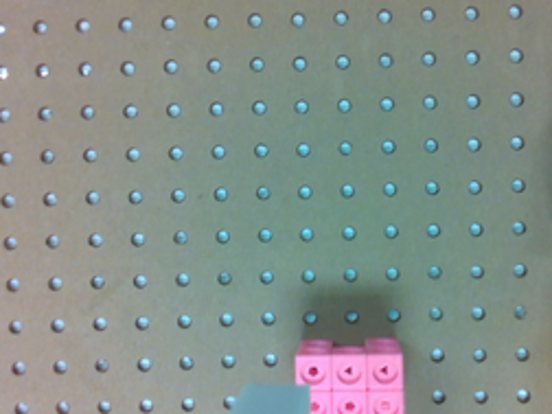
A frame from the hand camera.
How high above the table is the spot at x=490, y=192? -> Its height is 0.0 centimetres.
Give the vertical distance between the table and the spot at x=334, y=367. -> Its height is 4.0 centimetres.
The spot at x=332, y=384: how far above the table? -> It's 4.0 centimetres up.
